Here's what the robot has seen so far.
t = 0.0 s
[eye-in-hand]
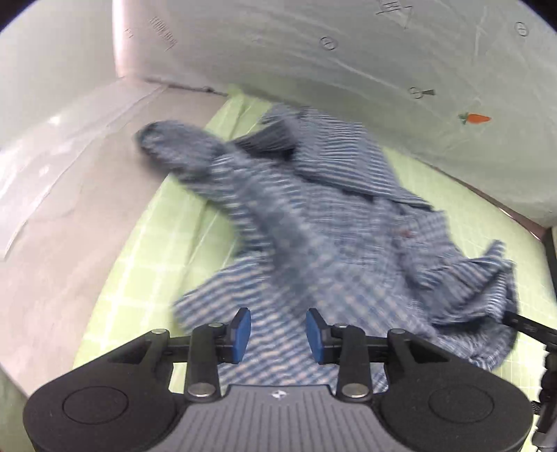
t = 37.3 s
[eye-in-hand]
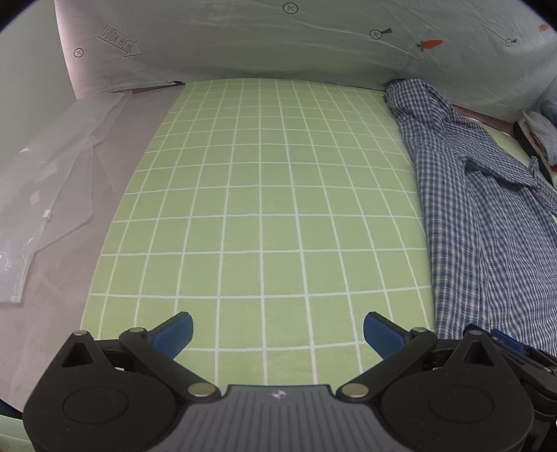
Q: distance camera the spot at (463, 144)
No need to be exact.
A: Approximately 14 in
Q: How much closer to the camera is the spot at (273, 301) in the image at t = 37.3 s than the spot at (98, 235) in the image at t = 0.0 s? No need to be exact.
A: 3 in
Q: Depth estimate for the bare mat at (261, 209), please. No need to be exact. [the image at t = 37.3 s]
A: Approximately 11 in
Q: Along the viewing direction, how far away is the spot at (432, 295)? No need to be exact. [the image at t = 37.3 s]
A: Approximately 9 in
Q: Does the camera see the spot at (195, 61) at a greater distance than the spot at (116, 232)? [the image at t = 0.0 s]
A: Yes
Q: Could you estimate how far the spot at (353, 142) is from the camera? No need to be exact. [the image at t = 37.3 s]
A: Approximately 15 in
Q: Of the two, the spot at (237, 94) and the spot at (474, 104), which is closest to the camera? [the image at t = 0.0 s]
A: The spot at (474, 104)
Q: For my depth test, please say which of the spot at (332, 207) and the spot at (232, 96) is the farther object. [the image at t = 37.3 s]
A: The spot at (232, 96)
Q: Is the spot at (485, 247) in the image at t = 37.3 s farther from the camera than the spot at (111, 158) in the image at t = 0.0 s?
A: No
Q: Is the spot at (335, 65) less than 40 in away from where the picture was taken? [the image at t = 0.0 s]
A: Yes
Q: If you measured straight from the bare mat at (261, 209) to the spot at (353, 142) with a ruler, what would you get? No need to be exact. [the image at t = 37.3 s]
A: Approximately 8 in
